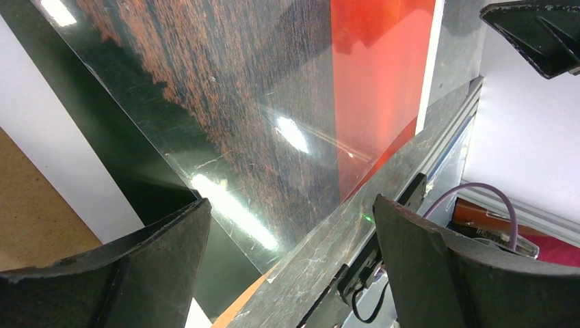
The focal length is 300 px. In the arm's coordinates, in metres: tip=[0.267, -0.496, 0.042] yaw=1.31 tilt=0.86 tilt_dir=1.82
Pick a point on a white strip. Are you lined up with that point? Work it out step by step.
White strip: at (37, 123)
Where the gripper would land, going straight down: (252, 179)
Error right in the picture: about -0.081 m
Error up in the picture: about 0.056 m
Picture right, in the arm's axes = (cos(yaw), sin(yaw)) = (cos(1.31), sin(1.31)) = (0.258, 0.966)
Picture up, in the arm's axes = (-sin(yaw), cos(yaw)) = (-0.966, 0.258)
Move = error right * picture right + error up * picture up = -0.081 * (0.258, 0.966) + 0.056 * (-0.966, 0.258) = (-0.075, -0.064) m
Target = tip + move = (0.267, -0.496) + (-0.075, -0.064) = (0.192, -0.560) m
Distance to move = sqrt((-0.075)^2 + (-0.064)^2) = 0.099 m
Lined up (within 0.02 m)? 0.099 >= 0.02, so no
